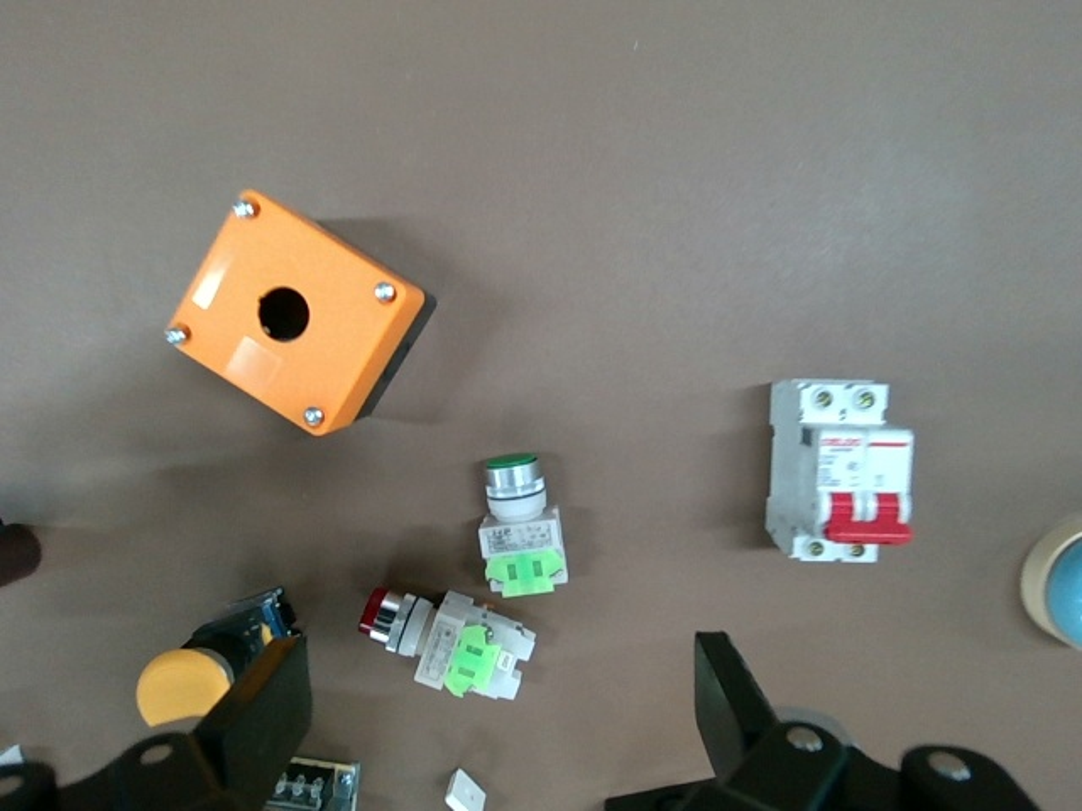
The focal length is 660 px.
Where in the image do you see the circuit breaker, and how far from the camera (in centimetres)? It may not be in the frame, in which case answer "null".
x=837, y=472, 25.5 centimeters
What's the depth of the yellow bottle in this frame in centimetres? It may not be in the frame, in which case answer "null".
null
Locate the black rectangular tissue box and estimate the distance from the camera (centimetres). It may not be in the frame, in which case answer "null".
null
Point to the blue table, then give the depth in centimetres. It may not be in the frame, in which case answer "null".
null
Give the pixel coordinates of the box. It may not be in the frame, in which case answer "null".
x=293, y=310
